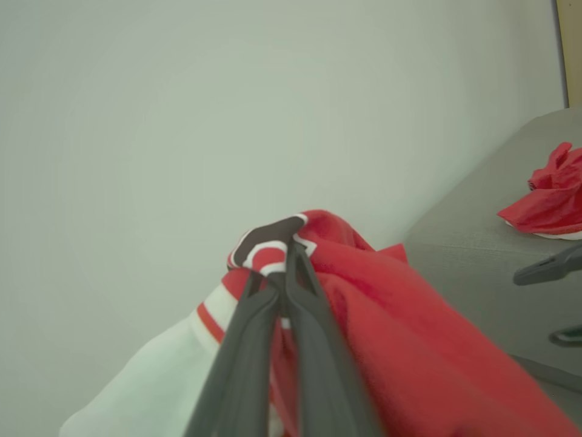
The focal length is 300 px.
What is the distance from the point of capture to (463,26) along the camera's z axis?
2.845ft

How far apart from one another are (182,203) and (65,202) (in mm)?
165

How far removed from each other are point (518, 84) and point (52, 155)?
142.9 centimetres

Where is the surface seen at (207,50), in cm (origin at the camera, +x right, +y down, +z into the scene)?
(-14.5, -29.0, 48.8)

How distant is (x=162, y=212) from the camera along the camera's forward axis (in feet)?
1.58

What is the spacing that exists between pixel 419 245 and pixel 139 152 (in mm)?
601

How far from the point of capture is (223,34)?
19.66 inches

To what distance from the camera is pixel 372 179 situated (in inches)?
28.90

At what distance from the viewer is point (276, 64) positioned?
561mm

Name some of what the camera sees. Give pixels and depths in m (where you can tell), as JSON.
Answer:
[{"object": "seat", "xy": [481, 243], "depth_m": 0.565}, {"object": "clothing", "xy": [384, 315]}]

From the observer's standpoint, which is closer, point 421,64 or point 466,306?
point 466,306

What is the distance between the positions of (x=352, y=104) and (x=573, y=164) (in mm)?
422

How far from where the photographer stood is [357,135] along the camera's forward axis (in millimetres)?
695

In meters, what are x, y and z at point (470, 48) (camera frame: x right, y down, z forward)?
(0.565, -0.535, 0.894)

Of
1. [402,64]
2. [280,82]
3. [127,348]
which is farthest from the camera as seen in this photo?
[402,64]

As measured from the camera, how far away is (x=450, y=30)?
838 millimetres

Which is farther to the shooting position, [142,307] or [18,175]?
[142,307]

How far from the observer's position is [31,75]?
36.7 centimetres
